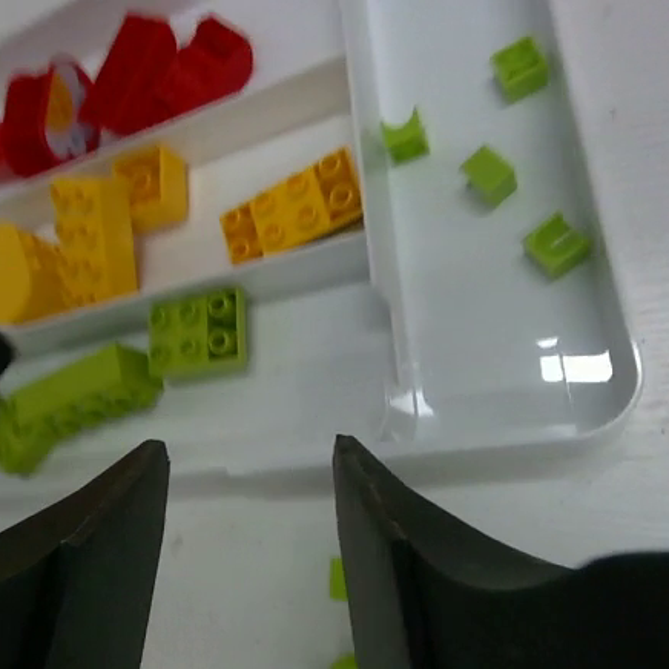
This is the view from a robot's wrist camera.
> Picture a shutter sliding up over the image from the bottom. Which gets covered first: the yellow brick at (154, 172) or the green brick at (198, 333)?
the green brick
> Suppose the arm on whichever side of the frame is closer handles the yellow brick at (154, 172). Is that the left-side arm?
yes
> Would the horizontal pixel coordinate of the centre be smaller than that of the green brick at (198, 333)?
no
> If the gripper's shell got scuffed by the yellow brick at (154, 172), which side, right or left in the camera's view, would the scuff least likely be on?
right
